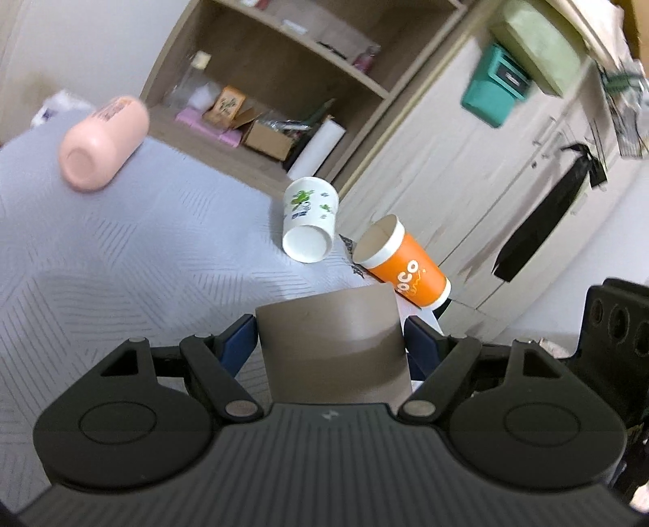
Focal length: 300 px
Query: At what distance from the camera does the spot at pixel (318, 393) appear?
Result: The depth is 0.119 m.
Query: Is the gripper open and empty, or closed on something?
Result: Closed on something
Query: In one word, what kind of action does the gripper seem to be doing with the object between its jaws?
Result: Grasping
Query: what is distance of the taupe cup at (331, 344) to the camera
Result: Roughly 0.120 m from the viewpoint.
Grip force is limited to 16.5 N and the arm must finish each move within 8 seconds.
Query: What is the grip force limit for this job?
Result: 16.5 N
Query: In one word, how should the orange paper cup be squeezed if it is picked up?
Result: Gently
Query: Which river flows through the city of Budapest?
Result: The Danube flows through Budapest.
